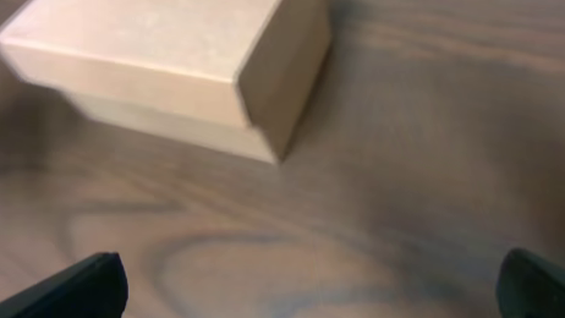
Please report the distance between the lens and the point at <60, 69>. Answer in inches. Around 10.9 in.
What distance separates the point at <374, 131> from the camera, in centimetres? Around 29.9 cm.
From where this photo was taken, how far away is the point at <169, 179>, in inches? Around 12.6 in.
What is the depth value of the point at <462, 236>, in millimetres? Around 248 mm.
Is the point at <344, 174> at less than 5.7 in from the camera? No.
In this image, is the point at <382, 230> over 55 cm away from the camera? No.
